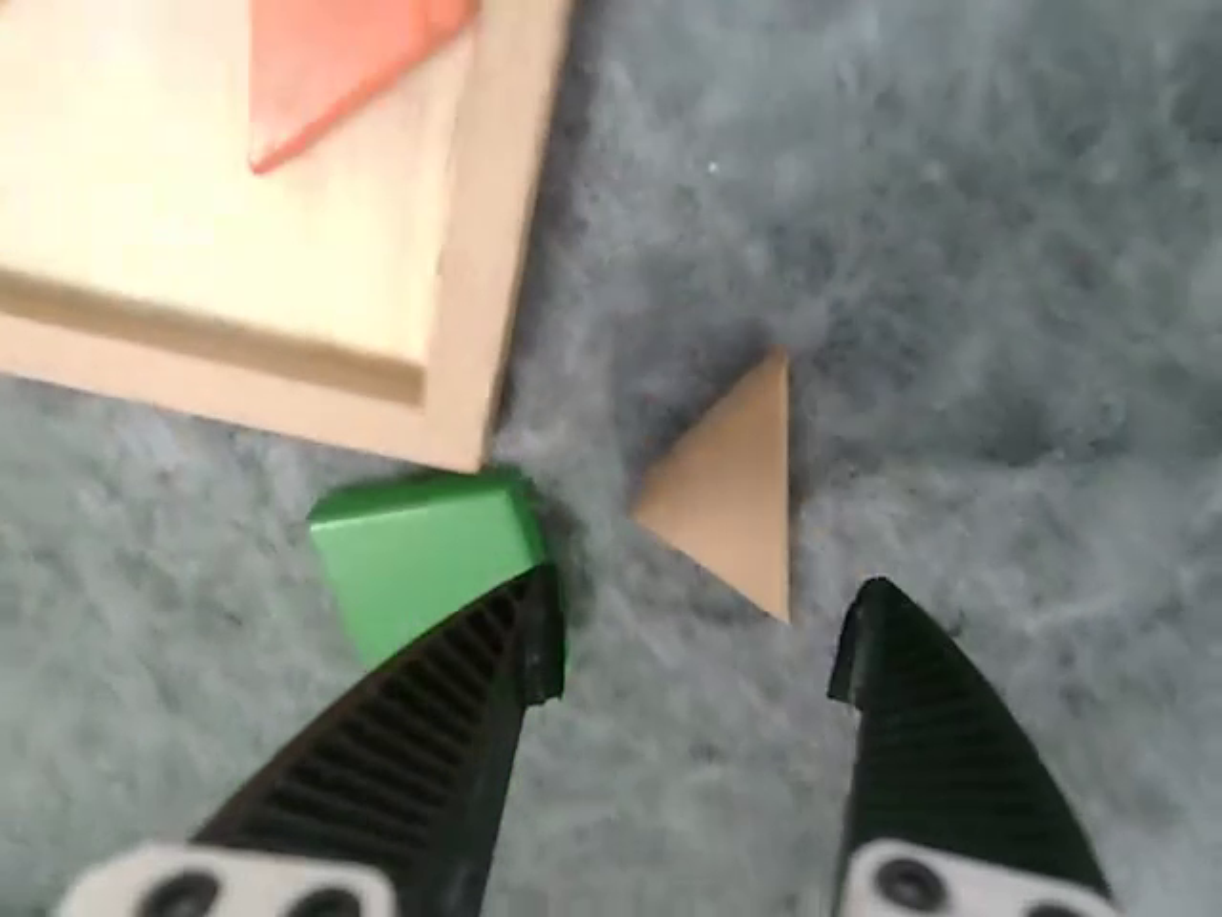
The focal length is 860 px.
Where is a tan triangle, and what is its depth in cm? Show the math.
Location: (730, 490)
Endpoints: (644, 485), (787, 485)
Apparent span = 787 - 644 = 143 px
Actual span ~ 2.2 cm
Depth = focal length * actual span / apparent span = 860 * 2.2 / 143 = 13.2 cm
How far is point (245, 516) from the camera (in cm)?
14.7
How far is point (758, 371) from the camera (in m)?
0.126
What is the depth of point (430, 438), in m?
0.127
